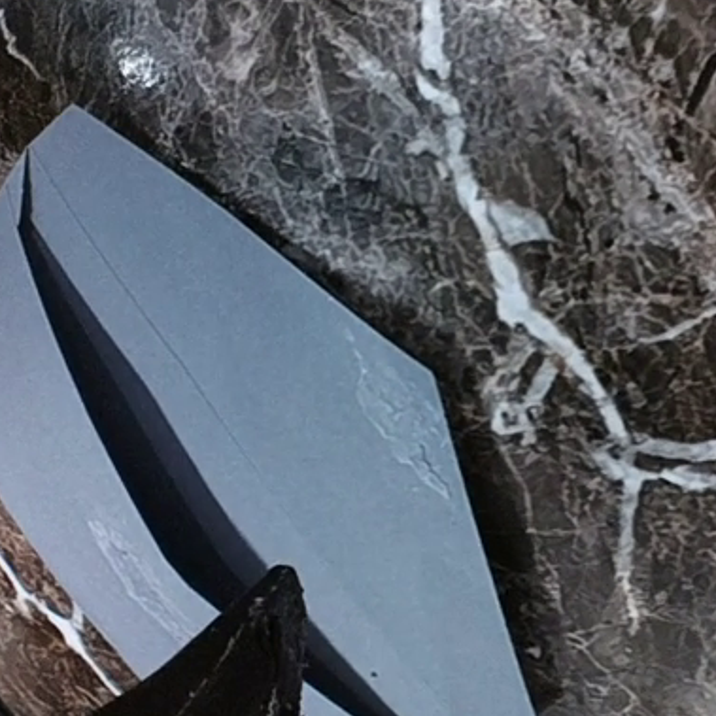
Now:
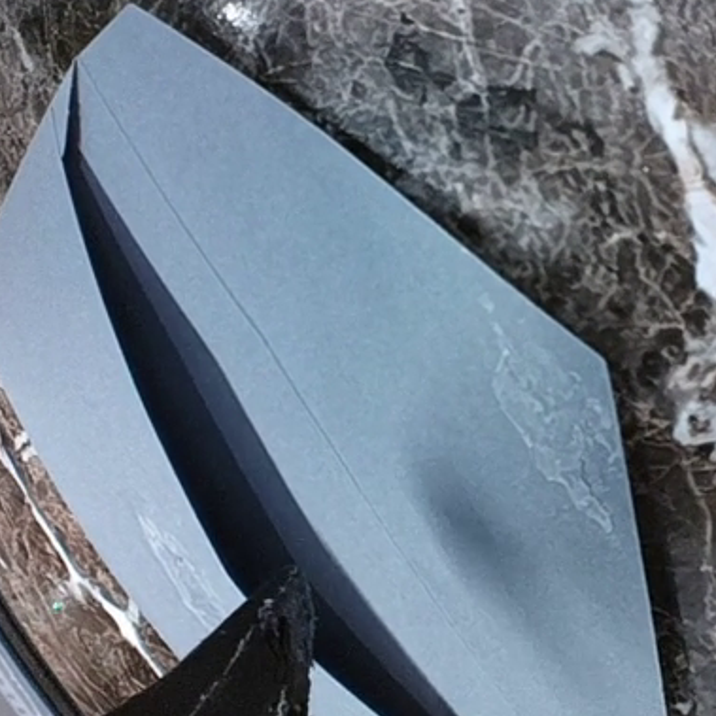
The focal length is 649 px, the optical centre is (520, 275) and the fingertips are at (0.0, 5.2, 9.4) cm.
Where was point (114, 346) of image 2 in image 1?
[68, 381]
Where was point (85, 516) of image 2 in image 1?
[35, 531]
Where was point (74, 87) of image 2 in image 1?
[26, 170]
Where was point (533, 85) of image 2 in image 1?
[377, 177]
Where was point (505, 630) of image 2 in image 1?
[383, 587]
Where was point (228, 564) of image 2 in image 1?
[167, 552]
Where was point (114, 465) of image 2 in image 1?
[65, 480]
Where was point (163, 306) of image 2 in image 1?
[103, 347]
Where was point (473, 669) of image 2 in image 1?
[365, 627]
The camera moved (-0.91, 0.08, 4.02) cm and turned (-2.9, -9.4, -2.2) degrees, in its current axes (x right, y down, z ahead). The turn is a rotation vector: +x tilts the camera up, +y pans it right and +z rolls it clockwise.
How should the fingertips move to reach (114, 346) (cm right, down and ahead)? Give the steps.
Match in image 1: (68, 381)
Lens distortion: too large to triangulate
Depth by eye ≈ 12.7 cm
Right of the camera ≈ -9.2 cm
Down from the camera ≈ 1.6 cm
Offset = (right, down, depth) − fingertips = (-9.2, 1.6, 12.7) − (0.0, 5.2, 9.4) = (-9.2, -3.6, 3.3) cm
Between the fingers? no
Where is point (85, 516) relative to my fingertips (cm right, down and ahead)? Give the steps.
Match in image 1: (35, 531)
Lens distortion: too large to triangulate
Depth by eye ≈ 14.6 cm
Right of the camera ≈ -12.3 cm
Down from the camera ≈ 6.8 cm
Offset = (right, down, depth) − fingertips = (-12.3, 6.8, 14.6) − (0.0, 5.2, 9.4) = (-12.3, 1.6, 5.2) cm
Between the fingers? no
